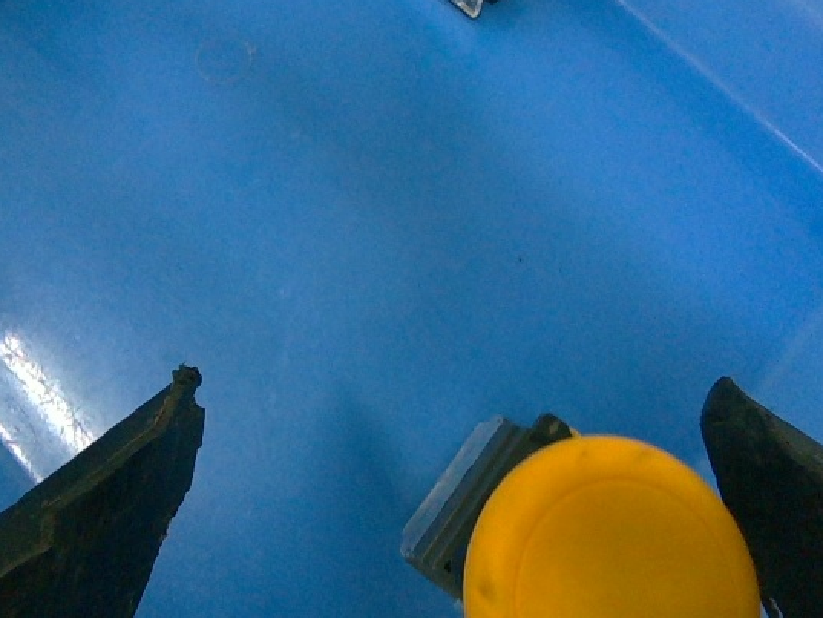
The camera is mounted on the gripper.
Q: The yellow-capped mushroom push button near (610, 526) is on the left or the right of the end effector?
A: Right.
